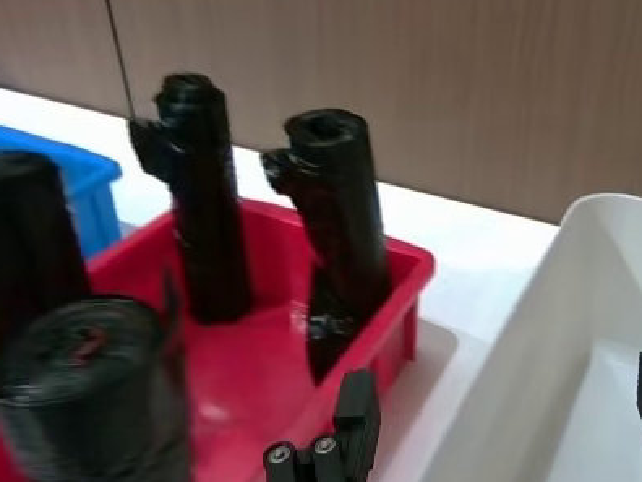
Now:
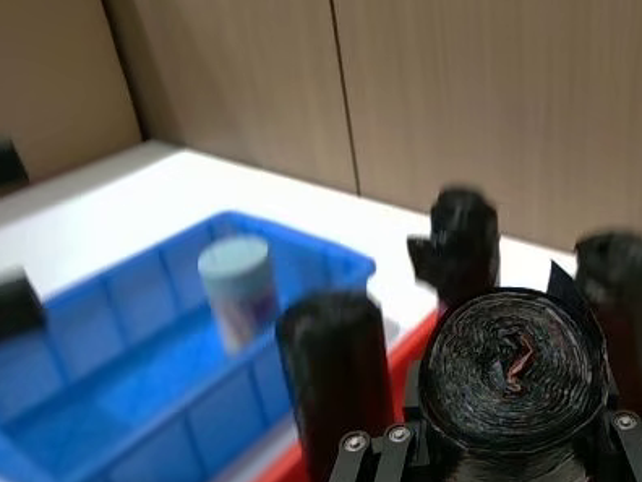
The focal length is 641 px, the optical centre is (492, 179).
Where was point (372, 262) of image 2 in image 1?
[116, 165]
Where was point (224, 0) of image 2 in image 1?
out of view
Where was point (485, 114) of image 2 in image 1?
[258, 29]
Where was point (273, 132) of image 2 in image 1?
[29, 48]
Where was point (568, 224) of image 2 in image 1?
hidden
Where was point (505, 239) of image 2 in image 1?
hidden
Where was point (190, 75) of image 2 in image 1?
out of view
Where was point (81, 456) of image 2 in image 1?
out of view
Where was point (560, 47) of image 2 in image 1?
out of view
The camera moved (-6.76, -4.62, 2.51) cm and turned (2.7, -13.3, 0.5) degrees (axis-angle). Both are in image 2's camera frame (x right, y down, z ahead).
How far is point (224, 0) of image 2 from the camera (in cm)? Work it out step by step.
In image 1: out of view, so can't triangulate
Depth ≈ 70.6 cm
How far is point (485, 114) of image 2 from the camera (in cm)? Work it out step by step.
In image 1: (258, 29)
Lens distortion: small
With the camera's turn undone = (258, 29) rotated by (-2.7, 13.3, -0.5) degrees = (416, 69)
Parallax in x = 416 − 485 = -69 px
Pixels from centre = 416 − 492 = -76 px
Depth = (focal length × move right − pixels from centre × move ahead) / parallax = (641 × (-6.76) − (-76) × 2.51) / (-69) = (-4333.16 − (-190.76)) / (-69) = -4142.4 / (-69) = 60.0 cm
